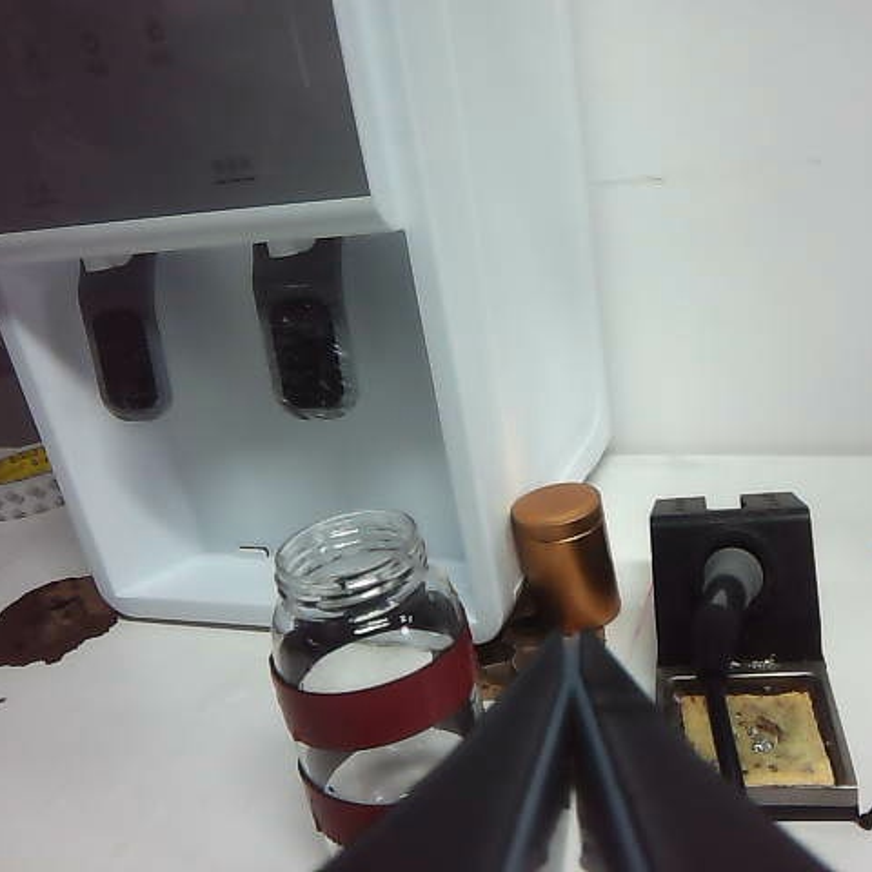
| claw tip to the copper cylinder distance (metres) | 0.308 |
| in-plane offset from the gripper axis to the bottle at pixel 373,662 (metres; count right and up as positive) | [-0.049, -0.109] |
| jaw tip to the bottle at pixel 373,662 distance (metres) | 0.166 |
